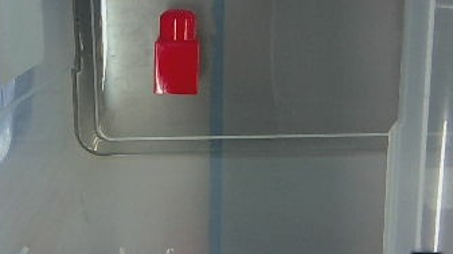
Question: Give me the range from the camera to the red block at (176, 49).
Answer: 0.429 meters

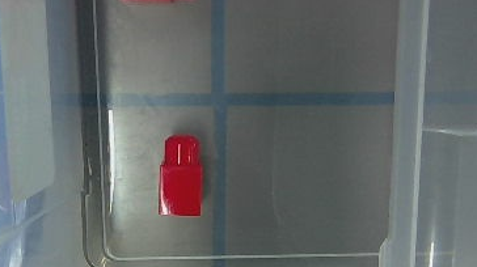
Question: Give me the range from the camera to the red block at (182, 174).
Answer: 0.440 meters

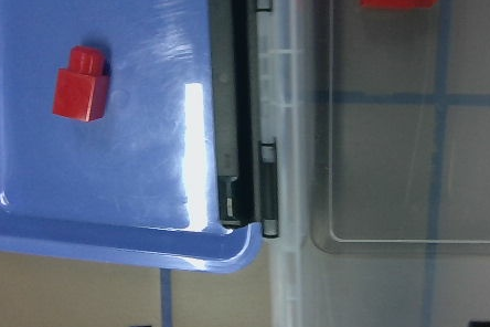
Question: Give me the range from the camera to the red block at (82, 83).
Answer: 0.411 meters

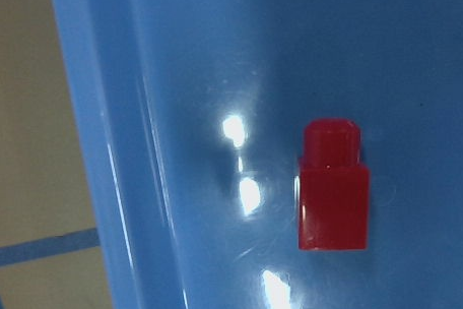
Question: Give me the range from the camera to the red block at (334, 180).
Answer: 0.209 meters

